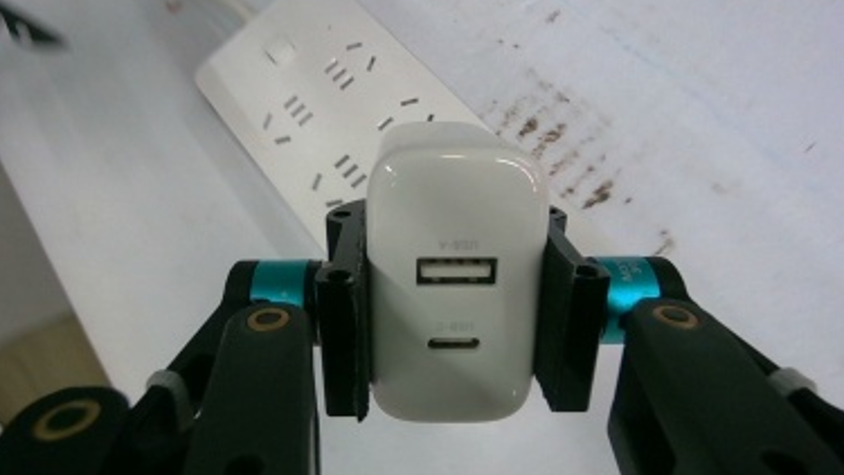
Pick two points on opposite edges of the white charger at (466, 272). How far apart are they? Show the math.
Actual size ≈ 3.2 cm
Edge pixels: (372, 272), (539, 272)
Size in pixels = 539 − 372 = 167 px
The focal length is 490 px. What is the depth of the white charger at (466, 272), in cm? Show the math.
Depth = focal length × actual size / size in pixels = 490 × 3.2 / 167 = 9.4 cm
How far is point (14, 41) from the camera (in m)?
0.326
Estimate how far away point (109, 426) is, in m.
0.056
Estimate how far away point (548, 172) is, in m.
0.221
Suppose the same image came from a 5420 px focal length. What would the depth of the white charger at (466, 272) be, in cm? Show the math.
Depth = focal length × actual size / size in pixels = 5420 × 3.2 / 167 = 103.9 cm
